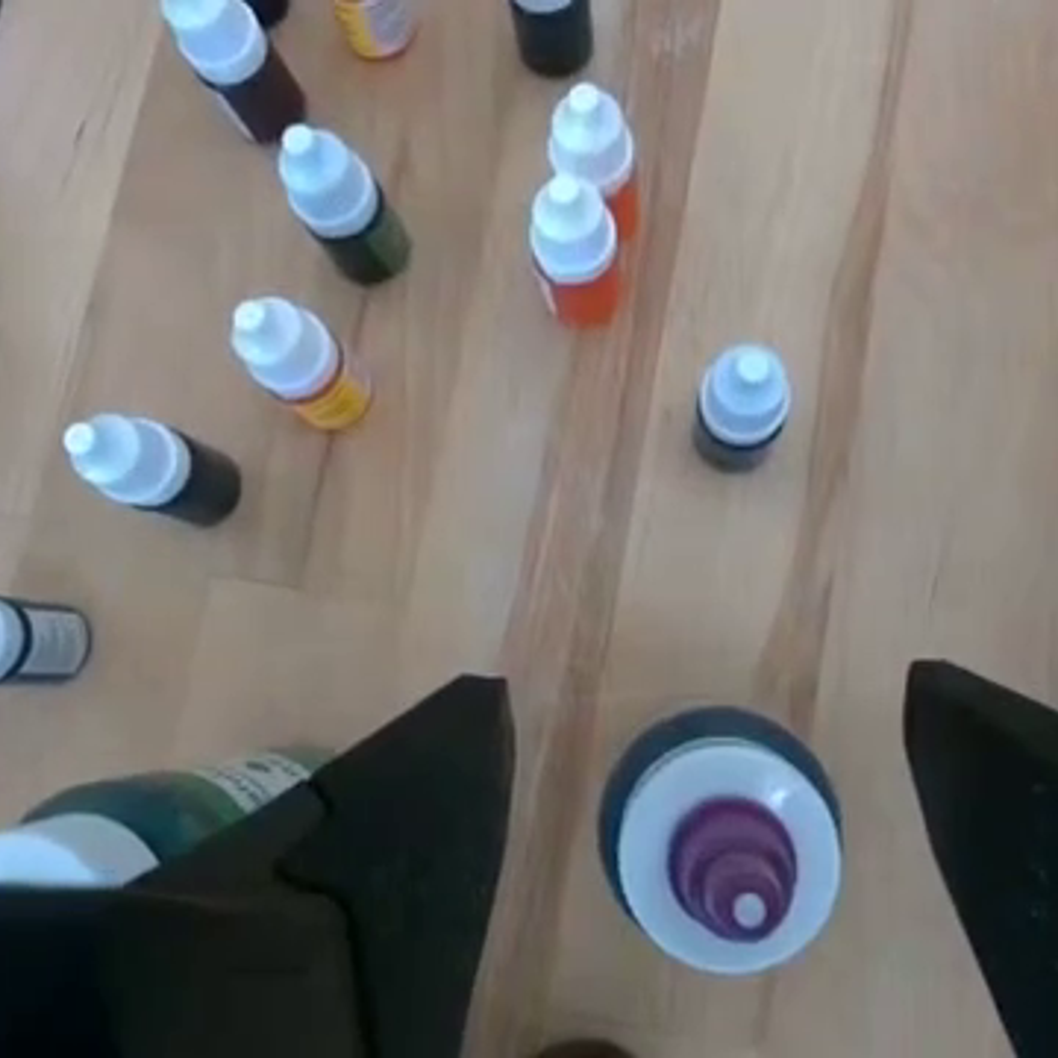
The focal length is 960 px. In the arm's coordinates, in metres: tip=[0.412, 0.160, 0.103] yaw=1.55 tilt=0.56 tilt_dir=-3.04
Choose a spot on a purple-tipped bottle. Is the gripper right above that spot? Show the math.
Purple-tipped bottle: pixel (724, 841)
Going straight down, the gripper lands at: (708, 710)
Error right in the picture ≈ 0.001 m
Error up in the picture ≈ -0.019 m
Picture right, in the arm's axes = (cos(yaw), sin(yaw)) = (cos(1.55), sin(1.55)) = (0.021, 1.000)
Picture up, in the arm's axes = (-sin(yaw), cos(yaw)) = (-1.000, 0.021)
Move = error right × picture right + error up × picture up = 0.001 × (0.021, 1.000) + (-0.019) × (-1.000, 0.021) = (0.019, 0.001) m
Target = tip + move = (0.412, 0.160) + (0.019, 0.001) = (0.431, 0.161) m
Length of the move = √(0.019² + 0.001²) = 0.019 m
Lined up (within 0.02 m)? 0.019 < 0.02, so yes
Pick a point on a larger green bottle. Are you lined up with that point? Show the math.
Larger green bottle: pixel (148, 818)
Going straight down, the gripper lands at: (708, 710)
Error right in the picture ≈ -0.080 m
Error up in the picture ≈ -0.017 m
Picture right, in the arm's axes = (cos(yaw), sin(yaw)) = (cos(1.55), sin(1.55)) = (0.021, 1.000)
Picture up, in the arm's axes = (-sin(yaw), cos(yaw)) = (-1.000, 0.021)
Move = error right × picture right + error up × picture up = -0.080 × (0.021, 1.000) + (-0.017) × (-1.000, 0.021) = (0.015, -0.080) m
Target = tip + move = (0.412, 0.160) + (0.015, -0.080) = (0.427, 0.080) m
Length of the move = √(0.015² + (-0.080)²) = 0.081 m
Lined up (within 0.02 m)? 0.081 ≥ 0.02, so no
